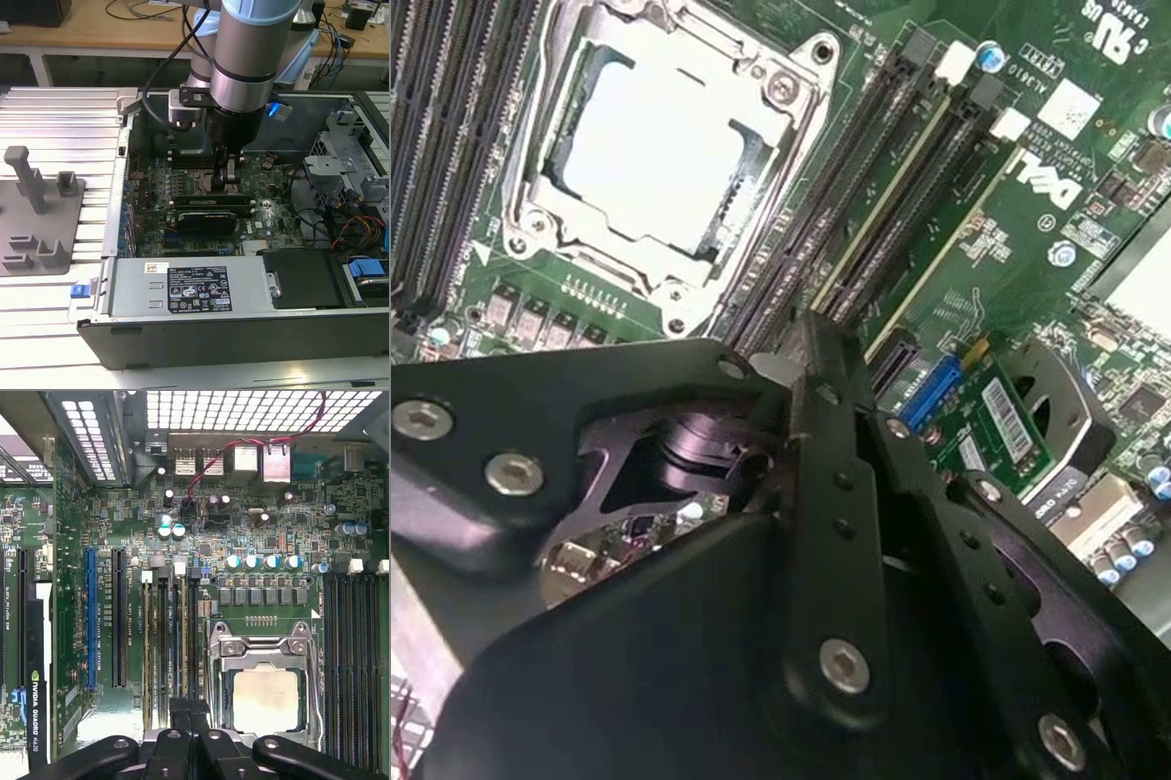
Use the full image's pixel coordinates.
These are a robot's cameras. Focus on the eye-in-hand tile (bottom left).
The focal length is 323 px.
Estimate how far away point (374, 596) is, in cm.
21.8
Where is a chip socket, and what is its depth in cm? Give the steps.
Location: (266, 690)
Opposite edges: (212, 685), (318, 685)
Span in the image = 318 - 212 = 106 px
True span ≈ 7.1 cm
Depth = focal length × true span / span in the image = 323 × 7.1 / 106 = 21.6 cm
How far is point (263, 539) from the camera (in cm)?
22.0
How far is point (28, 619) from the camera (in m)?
0.144
